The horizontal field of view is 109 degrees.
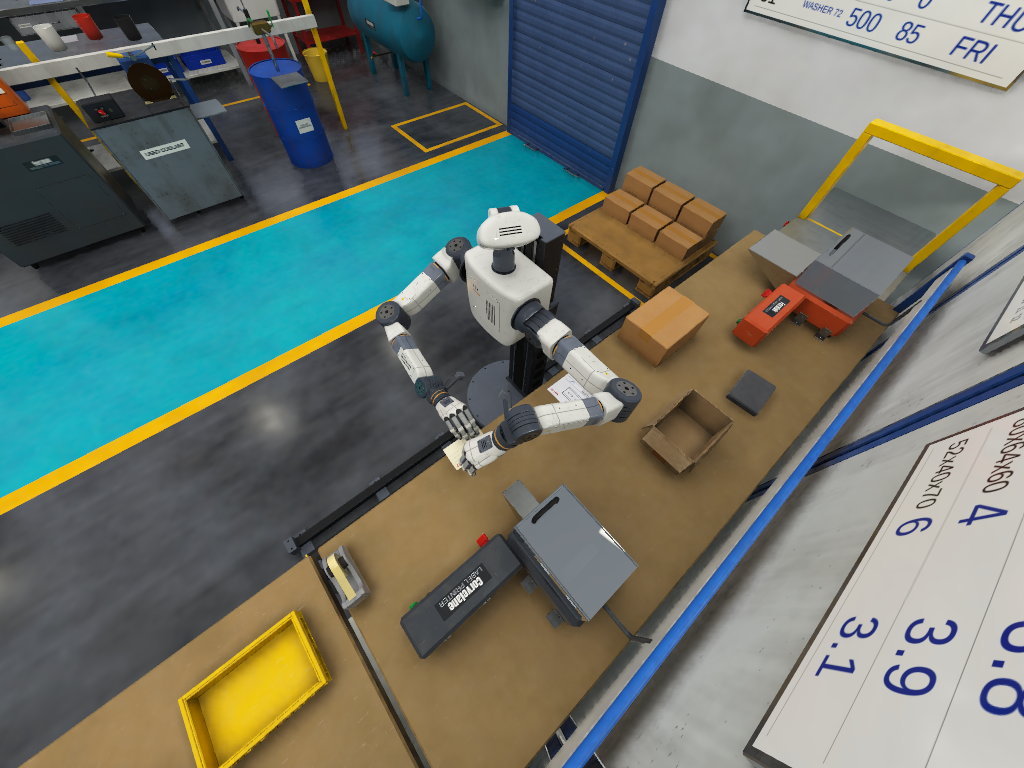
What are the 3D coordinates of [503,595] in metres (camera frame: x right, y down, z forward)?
(-0.022, 0.556, 0.956)

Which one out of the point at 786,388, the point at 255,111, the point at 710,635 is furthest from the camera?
the point at 255,111

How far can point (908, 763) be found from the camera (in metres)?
0.280

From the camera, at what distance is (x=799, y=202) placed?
7.952ft

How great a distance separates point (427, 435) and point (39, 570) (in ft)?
6.061

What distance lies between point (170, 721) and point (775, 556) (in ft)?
4.492

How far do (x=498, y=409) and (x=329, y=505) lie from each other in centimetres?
100.6

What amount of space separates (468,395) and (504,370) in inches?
9.99

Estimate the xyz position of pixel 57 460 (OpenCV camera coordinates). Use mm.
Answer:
(-2450, 412, 1959)

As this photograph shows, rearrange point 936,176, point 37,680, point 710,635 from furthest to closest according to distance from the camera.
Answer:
point 936,176, point 37,680, point 710,635

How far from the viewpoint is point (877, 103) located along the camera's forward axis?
76.23 inches

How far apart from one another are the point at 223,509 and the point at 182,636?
53.6 centimetres

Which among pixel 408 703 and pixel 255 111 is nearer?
pixel 408 703

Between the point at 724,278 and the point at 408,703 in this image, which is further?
the point at 724,278

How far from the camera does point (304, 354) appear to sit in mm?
2374

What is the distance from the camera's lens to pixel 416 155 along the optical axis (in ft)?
12.142

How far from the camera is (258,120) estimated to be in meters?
3.971

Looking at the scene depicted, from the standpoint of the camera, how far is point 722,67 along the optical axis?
2.353 m

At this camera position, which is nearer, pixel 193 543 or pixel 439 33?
pixel 193 543

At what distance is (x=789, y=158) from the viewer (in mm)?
2341

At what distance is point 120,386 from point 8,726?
1593 mm

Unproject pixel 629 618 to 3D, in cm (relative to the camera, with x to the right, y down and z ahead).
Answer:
(30.3, 60.5, 93.8)

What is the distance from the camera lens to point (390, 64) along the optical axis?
16.026 ft
